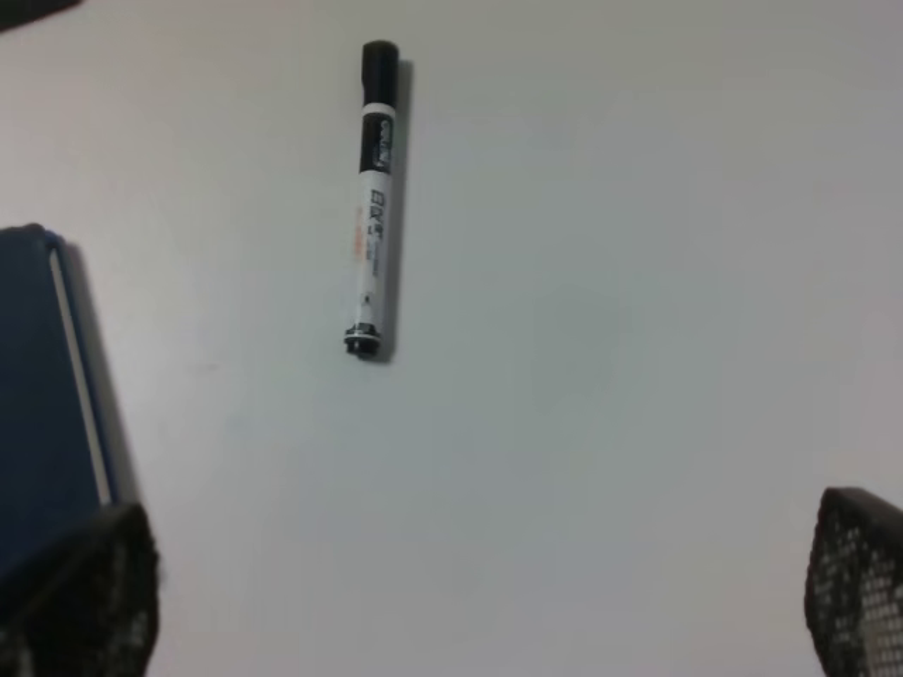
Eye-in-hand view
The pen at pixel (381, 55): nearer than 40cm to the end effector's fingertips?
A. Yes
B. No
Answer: A
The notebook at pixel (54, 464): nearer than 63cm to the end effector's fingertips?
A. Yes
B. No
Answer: A
